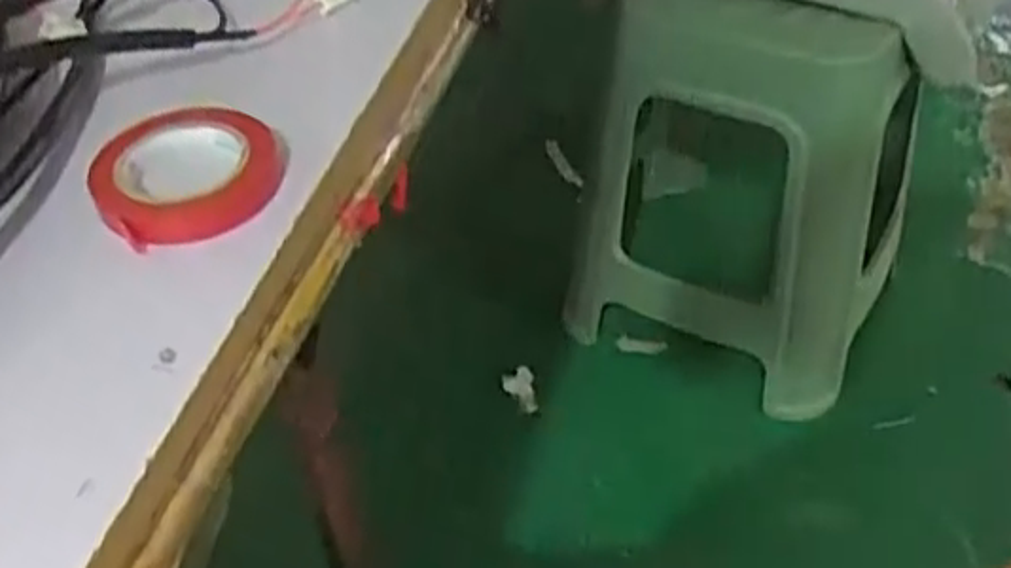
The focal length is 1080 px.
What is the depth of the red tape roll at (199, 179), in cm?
36.0
